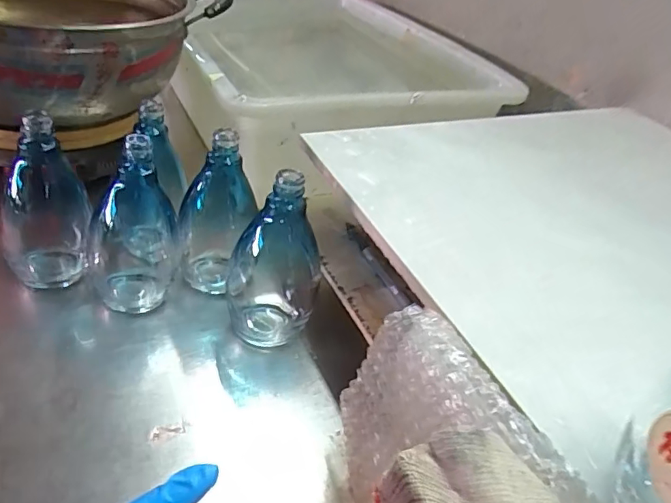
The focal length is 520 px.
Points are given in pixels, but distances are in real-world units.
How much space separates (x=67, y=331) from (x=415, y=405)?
0.909 ft

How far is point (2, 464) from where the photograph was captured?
0.295 metres

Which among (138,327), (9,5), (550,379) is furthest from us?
(9,5)

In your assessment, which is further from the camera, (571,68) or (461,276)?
(571,68)

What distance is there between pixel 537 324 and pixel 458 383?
9.1cm

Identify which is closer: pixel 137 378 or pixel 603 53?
pixel 137 378

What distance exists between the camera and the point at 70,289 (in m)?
0.434

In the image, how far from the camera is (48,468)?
30.1 centimetres

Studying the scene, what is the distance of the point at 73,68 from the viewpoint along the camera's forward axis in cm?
43.3

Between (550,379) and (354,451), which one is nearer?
(550,379)

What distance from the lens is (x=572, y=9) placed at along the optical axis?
719mm

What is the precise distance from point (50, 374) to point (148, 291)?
110 millimetres

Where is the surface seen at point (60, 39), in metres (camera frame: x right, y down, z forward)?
(-0.229, -0.177, 0.416)

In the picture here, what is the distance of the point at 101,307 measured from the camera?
419 millimetres

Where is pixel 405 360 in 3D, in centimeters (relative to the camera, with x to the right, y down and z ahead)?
(3.6, 5.7, 27.8)

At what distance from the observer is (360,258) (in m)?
0.450

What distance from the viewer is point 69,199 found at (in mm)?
431

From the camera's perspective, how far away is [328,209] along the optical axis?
51.3cm

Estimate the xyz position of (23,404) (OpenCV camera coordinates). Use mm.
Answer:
(-210, 104, 327)

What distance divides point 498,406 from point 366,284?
201 mm

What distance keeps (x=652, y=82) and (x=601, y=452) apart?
1.633 feet

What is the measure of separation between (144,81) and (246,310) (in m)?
0.254

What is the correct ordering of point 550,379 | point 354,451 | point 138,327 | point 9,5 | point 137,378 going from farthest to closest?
point 9,5
point 138,327
point 137,378
point 354,451
point 550,379
